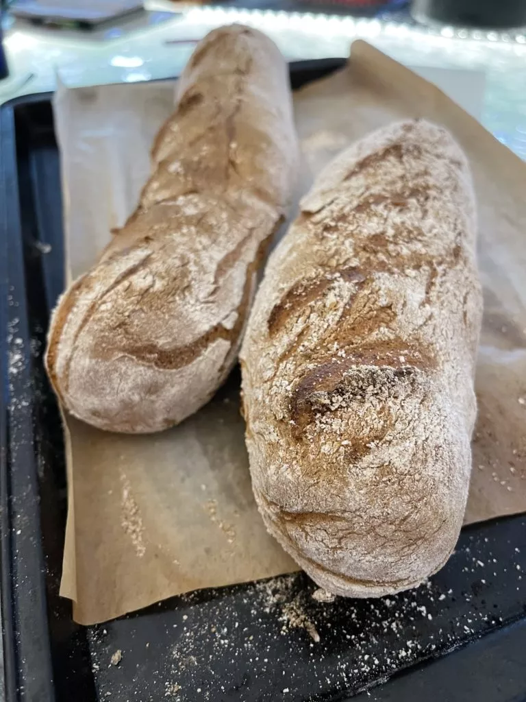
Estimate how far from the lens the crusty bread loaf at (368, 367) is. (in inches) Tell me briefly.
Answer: 13.5 inches from the camera.
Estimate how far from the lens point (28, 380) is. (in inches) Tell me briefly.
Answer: 16.2 inches from the camera.
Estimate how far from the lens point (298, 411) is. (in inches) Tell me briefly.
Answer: 13.4 inches from the camera.
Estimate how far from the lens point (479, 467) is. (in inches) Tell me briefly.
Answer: 15.6 inches from the camera.
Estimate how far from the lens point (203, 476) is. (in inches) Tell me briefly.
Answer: 15.8 inches from the camera.
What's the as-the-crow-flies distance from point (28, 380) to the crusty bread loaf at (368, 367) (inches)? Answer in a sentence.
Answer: I get 7.3 inches.
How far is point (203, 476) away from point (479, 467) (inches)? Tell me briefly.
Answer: 5.6 inches
